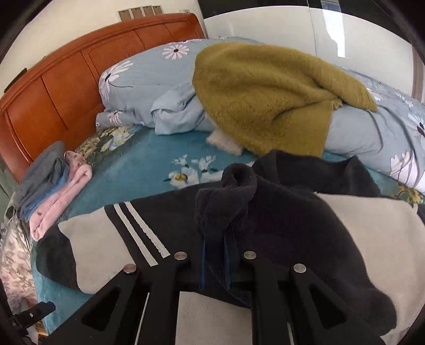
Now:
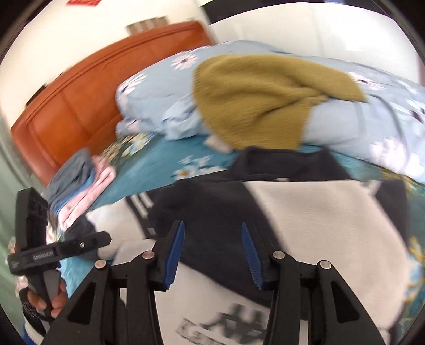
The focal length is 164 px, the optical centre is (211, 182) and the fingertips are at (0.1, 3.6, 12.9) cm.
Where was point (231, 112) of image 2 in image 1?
[244, 106]
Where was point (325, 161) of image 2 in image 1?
[361, 173]
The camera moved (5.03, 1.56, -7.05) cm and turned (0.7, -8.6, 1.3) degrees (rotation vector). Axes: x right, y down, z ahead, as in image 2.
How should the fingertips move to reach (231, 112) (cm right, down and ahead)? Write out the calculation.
In image 1: (244, 106)
Lens distortion: small
Without the rotation = (244, 106) rotated by (-0.7, 8.6, -1.3) degrees = (269, 104)
Parallax in x = 269 - 231 = 38 px
Pixels from centre = 269 - 211 = 58 px
Depth = (focal length × move right - pixels from centre × move ahead) / parallax = (164 × 5.03 - 58 × (-7.05)) / 38 = (824.92 - (-408.9)) / 38 = 1233.82 / 38 = 32.5 cm
Right of the camera ≈ 4.1 cm
Down from the camera ≈ -14.9 cm
From the fingertips = (right, down, depth) - fingertips = (4.1, -14.9, 32.5) - (0.1, 3.6, 12.9) = (4.0, -18.5, 19.6) cm
Is that point where the fingertips would close? no
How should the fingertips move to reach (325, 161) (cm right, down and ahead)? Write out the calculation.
In image 1: (361, 173)
Lens distortion: too large to triangulate
Depth ≈ 18.4 cm
Right of the camera ≈ 15.6 cm
Down from the camera ≈ -3.0 cm
From the fingertips = (right, down, depth) - fingertips = (15.6, -3.0, 18.4) - (0.1, 3.6, 12.9) = (15.5, -6.6, 5.5) cm
Is that point where the fingertips would close? no
